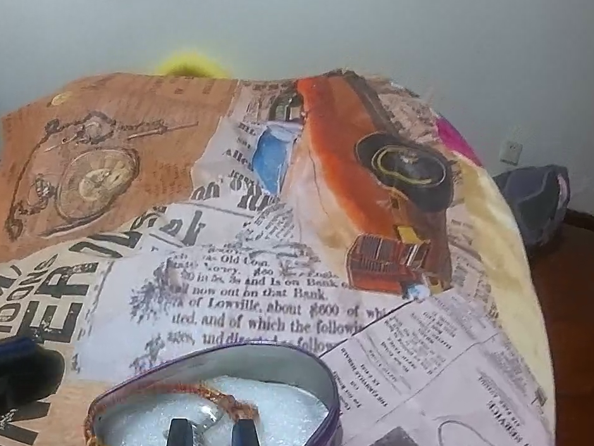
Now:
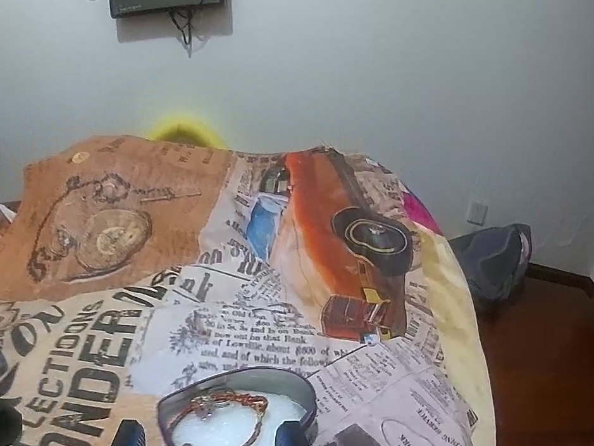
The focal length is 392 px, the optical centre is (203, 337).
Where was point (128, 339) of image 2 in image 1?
[76, 304]
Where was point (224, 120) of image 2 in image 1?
[231, 56]
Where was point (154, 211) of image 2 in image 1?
[142, 148]
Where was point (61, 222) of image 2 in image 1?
[39, 171]
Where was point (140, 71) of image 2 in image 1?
[136, 13]
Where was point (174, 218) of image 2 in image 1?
[165, 152]
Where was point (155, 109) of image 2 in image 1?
[155, 51]
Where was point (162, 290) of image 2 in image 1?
[136, 235]
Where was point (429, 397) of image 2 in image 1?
[502, 381]
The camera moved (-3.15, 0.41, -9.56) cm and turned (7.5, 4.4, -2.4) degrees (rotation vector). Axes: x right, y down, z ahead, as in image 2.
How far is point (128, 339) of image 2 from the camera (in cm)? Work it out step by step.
In image 1: (76, 304)
Lens distortion: small
Without the rotation = (76, 304) rotated by (-7.5, -4.4, 2.4) degrees = (43, 349)
Shift in x = 43 - 128 = -85 px
Pixels from centre = 43 - 203 = -160 px
Depth = (focal length · move right - pixels from centre · move ahead) / shift = (392 · (-3.15) - (-160) · (-9.56)) / (-85) = (-1234.8 - 1529.6) / (-85) = -2764.4 / (-85) = 32.5 cm
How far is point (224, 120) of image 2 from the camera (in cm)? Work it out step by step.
In image 1: (231, 56)
Lens distortion: too large to triangulate
Depth ≈ 126.1 cm
